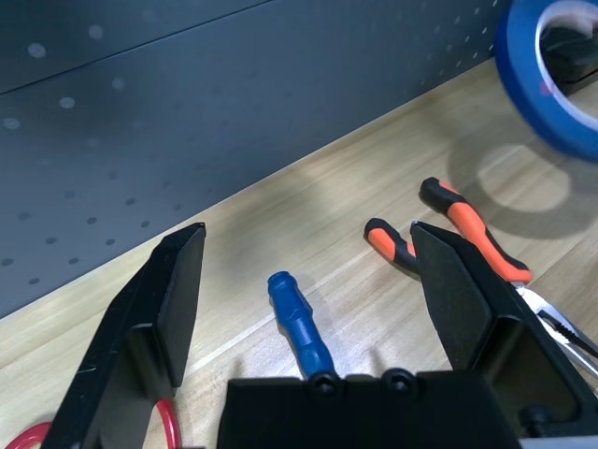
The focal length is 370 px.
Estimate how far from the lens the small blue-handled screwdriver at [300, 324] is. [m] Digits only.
0.213
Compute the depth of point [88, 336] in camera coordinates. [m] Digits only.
0.229
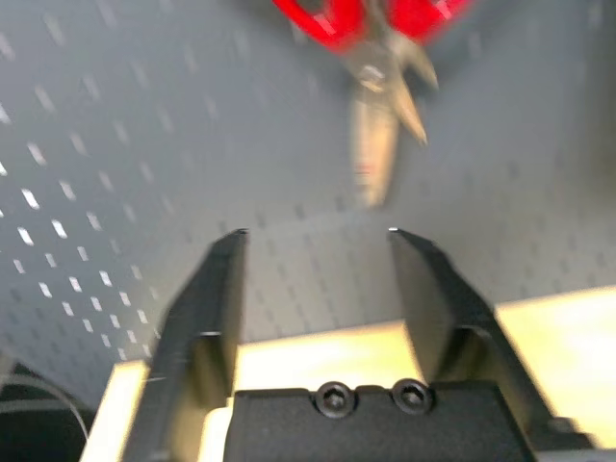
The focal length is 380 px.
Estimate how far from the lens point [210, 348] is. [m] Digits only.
0.095
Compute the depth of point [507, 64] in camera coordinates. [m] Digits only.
0.165
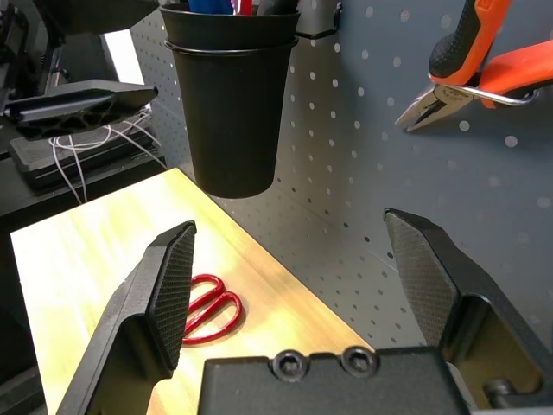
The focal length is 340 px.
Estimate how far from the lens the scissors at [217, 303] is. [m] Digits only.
0.399
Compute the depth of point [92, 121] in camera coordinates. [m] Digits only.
0.192
